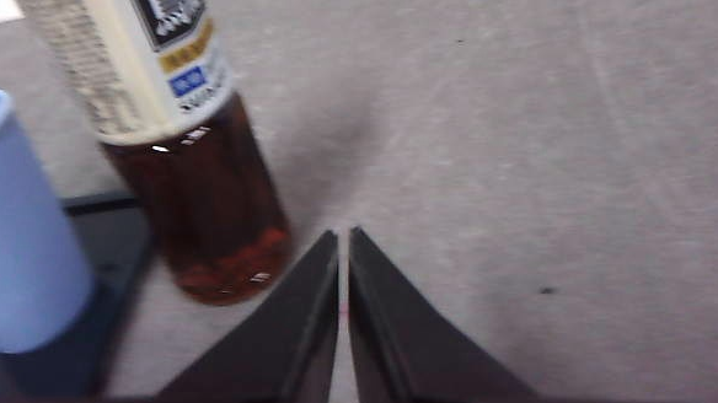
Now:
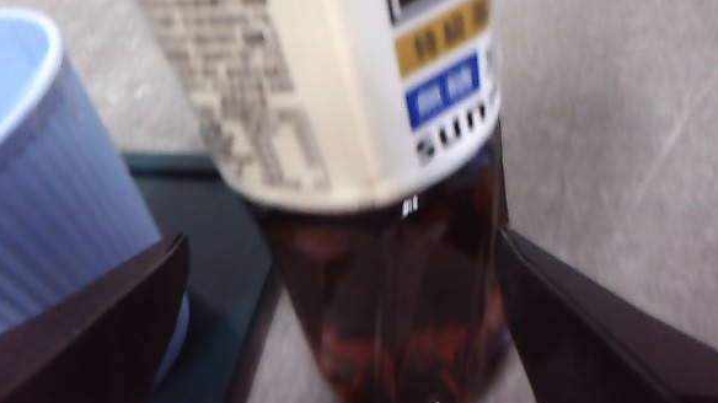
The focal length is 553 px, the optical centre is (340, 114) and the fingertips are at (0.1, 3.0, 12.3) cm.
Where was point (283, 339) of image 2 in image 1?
[156, 282]
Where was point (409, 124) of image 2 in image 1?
[175, 95]
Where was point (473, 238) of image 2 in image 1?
[233, 164]
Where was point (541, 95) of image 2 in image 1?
[325, 128]
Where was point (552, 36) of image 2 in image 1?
[336, 94]
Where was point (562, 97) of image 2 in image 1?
[337, 127]
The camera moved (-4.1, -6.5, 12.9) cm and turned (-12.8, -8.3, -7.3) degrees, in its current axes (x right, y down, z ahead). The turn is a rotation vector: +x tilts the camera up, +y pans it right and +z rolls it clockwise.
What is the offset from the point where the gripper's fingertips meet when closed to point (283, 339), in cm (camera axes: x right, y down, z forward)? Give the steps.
Same point in image 1: (156, 282)
Lens distortion: small
Without the rotation = (156, 282) rotated by (12.8, 8.3, 7.3) degrees = (236, 132)
Parallax in y = 132 - 339 = -207 px
Pixels from centre = 132 - 114 = 18 px
Depth = (focal length * move down - pixels from centre * move ahead) / parallax = (553 * (-6.5) - 18 * 12.9) / (-207) = (-3594.5 - 232.2) / (-207) = -3826.7 / (-207) = 18.5 cm
Right of the camera = (x - centre x) * depth / focal length = (283 - 340) * 18.5 / 553 = -1.9 cm
Down from the camera = (y - centre y) * depth / focal length = (339 - 114) * 18.5 / 553 = 7.5 cm
From the fingertips = (right, down, depth) - fingertips = (-1.9, 7.5, 18.5) - (0.1, 3.0, 12.3) = (-2.0, 4.5, 6.2) cm
Would the fingertips close on that exact spot? no
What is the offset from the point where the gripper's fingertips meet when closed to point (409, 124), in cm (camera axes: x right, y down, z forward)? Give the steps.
Same point in image 1: (175, 95)
Lens distortion: small
Without the rotation = (175, 95) rotated by (12.8, 8.3, 7.3) degrees = (267, -45)
Parallax in y = -45 - 124 = -169 px
Pixels from centre = -45 - 114 = -159 px
Depth = (focal length * move down - pixels from centre * move ahead) / parallax = (553 * (-6.5) - (-159) * 12.9) / (-169) = (-3594.5 - (-2051.1)) / (-169) = -1543.4 / (-169) = 9.1 cm
Right of the camera = (x - centre x) * depth / focal length = (409 - 340) * 9.1 / 553 = 1.1 cm
Down from the camera = (y - centre y) * depth / focal length = (124 - 114) * 9.1 / 553 = 0.2 cm
From the fingertips = (right, down, depth) - fingertips = (1.1, 0.2, 9.1) - (0.1, 3.0, 12.3) = (1.0, -2.8, -3.2) cm
Would the fingertips close on that exact spot? no
